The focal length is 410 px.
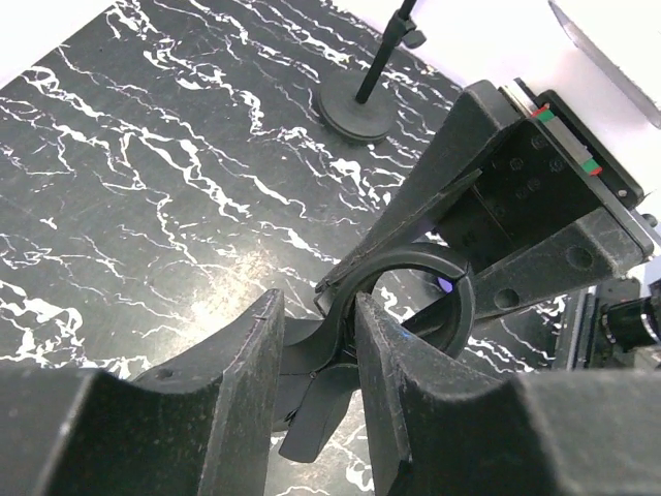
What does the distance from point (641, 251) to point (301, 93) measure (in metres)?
0.48

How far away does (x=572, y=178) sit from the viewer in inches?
5.37

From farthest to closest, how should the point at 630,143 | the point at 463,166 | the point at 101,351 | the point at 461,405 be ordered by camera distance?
the point at 101,351 > the point at 463,166 > the point at 630,143 > the point at 461,405

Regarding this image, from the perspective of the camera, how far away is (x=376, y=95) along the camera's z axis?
1.812ft

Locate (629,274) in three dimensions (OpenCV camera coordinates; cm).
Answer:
(47.0, 3.5, 61.2)

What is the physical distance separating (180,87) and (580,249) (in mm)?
477

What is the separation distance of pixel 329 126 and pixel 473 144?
1.323ft

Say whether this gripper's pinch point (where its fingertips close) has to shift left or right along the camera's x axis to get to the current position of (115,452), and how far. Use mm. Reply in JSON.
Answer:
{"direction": "left", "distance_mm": 17}

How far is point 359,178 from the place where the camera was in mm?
517

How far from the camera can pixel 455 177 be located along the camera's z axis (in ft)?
0.53

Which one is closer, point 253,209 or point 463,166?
point 463,166

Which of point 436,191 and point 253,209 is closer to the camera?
point 436,191

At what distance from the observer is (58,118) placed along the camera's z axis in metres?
0.42

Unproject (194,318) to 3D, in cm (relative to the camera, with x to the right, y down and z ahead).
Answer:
(-12.6, 6.6, 39.6)

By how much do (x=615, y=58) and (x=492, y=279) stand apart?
8.8 centimetres

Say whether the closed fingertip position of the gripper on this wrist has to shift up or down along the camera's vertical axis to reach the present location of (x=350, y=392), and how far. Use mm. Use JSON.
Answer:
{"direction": "down", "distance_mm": 34}

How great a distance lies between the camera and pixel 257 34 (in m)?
0.55

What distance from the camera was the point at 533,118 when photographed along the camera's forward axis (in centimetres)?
14.1

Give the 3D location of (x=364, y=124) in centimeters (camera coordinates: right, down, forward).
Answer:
(5.4, -16.6, 52.8)

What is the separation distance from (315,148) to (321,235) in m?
0.12

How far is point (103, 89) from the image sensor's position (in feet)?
1.48

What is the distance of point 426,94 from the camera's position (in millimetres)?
609

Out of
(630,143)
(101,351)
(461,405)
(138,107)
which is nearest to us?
(461,405)

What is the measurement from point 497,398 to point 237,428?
0.162 ft

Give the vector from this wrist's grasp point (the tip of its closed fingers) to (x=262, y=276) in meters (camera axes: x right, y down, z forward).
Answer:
(-0.062, 0.009, 0.283)

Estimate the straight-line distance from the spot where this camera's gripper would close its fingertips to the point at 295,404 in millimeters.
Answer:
40

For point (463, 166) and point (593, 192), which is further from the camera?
point (463, 166)
